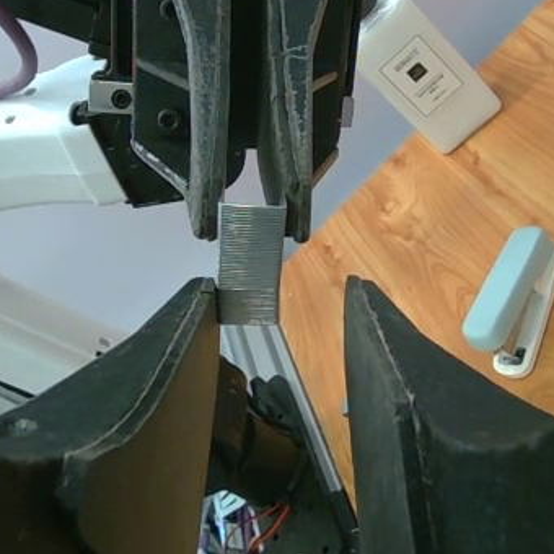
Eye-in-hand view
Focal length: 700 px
[request] how wide the staples is? Tell me briefly.
[reply] The staples measures 0.5 inches across.
[request] Estimate depth: the staples. Tell me briefly.
[reply] Relative to the camera, the staples sits at a depth of 5.3 inches.
